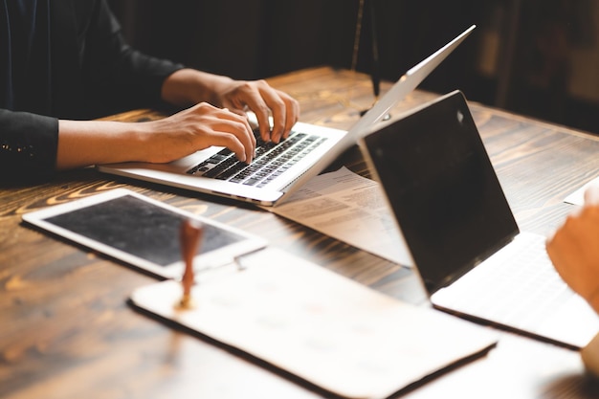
- What size is the wooden object on table along its longest edge? A rough figure will do. Reply in plain English.
- Roughly 7 cm.
- How far away does the white page seen at [348, 213] sit from the point where this was shot? A rough figure will do. Reply in plain English.
- Maybe 118 cm.
- Compute the real length of the tablet. A rough figure will do. Reply in plain English.
- around 23 cm
- the depth at the open laptop lid seen at [441, 188]? A rough figure will do. Reply in plain English.
- 106 cm or so.
- I'd like the distance from the camera to the open notebook seen at [278, 158]. A rough figure will do. Reply in plain English.
- 131 cm, roughly.
